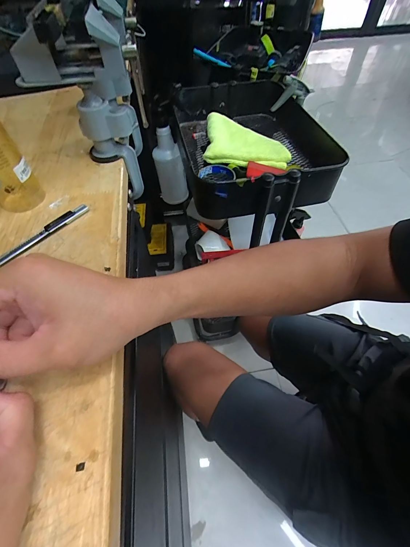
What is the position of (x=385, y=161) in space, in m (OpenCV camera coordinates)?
(1.161, -0.720, 1.712)

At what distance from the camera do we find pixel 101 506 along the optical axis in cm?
17.0

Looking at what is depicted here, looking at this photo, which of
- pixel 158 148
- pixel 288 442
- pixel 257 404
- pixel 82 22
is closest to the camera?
pixel 82 22

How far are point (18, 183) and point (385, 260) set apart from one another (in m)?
0.408

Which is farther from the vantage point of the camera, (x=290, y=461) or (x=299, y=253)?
(x=290, y=461)

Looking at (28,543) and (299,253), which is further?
(299,253)

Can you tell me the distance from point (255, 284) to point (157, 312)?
0.341 ft

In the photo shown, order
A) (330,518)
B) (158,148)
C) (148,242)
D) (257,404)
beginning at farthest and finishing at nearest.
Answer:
(148,242), (158,148), (257,404), (330,518)

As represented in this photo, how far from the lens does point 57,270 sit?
0.596ft

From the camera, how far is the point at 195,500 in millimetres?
803

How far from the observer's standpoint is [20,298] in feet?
0.547

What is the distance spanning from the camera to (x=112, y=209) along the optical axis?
33.1 cm

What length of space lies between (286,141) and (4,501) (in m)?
0.774

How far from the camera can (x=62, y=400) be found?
0.674ft

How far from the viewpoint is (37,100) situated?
0.505m

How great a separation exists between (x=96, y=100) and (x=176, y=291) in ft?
0.940

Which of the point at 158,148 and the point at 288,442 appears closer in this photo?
the point at 288,442

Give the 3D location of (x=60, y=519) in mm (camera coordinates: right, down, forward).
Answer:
(-90, 153, 166)

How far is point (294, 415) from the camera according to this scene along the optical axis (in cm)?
46.0

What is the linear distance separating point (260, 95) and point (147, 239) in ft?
2.387

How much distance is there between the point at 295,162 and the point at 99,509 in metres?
0.682

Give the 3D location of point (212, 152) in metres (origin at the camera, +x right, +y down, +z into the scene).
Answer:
(0.017, -0.269, 0.592)

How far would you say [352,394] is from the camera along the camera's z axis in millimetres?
433
